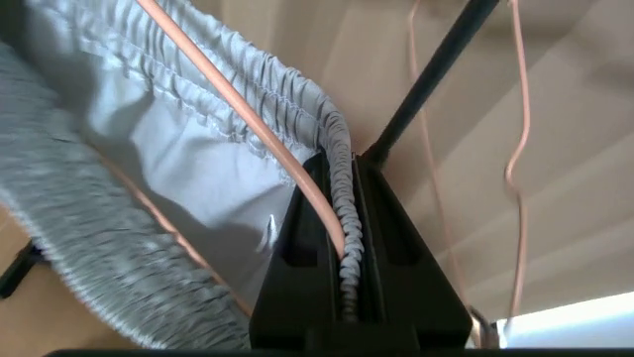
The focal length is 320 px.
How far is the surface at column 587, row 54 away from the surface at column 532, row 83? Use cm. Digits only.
7.4
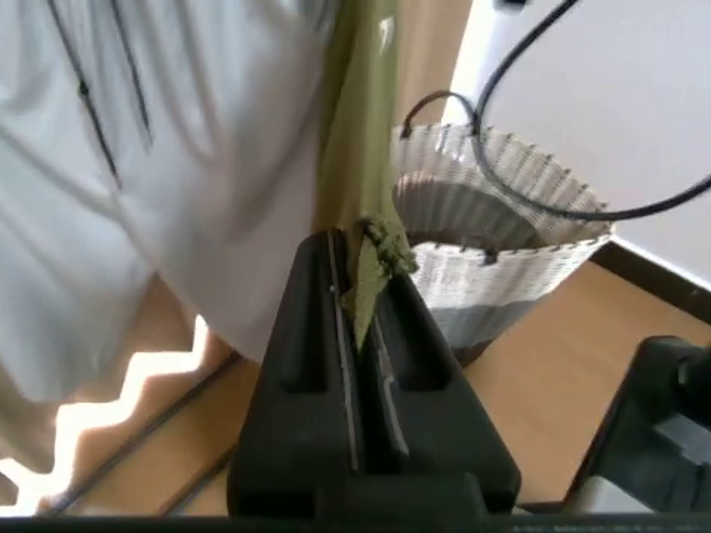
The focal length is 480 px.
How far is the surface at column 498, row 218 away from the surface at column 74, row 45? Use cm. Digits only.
84.4
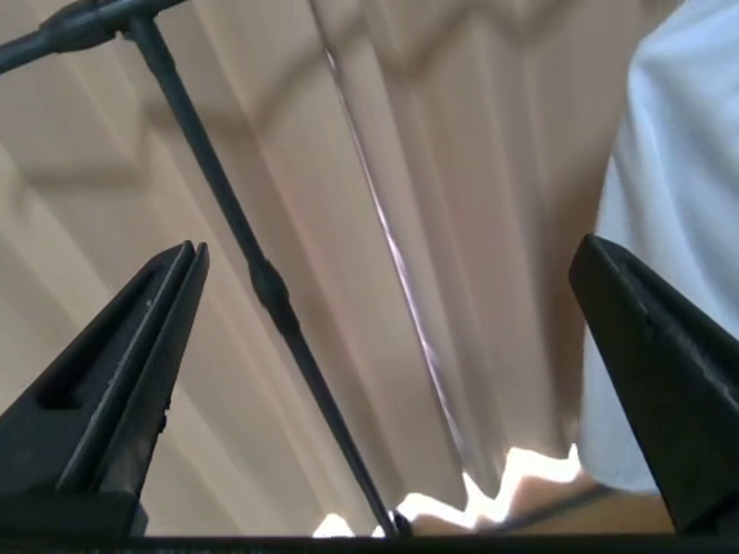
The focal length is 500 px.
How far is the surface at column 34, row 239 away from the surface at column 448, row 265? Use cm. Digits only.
57.9
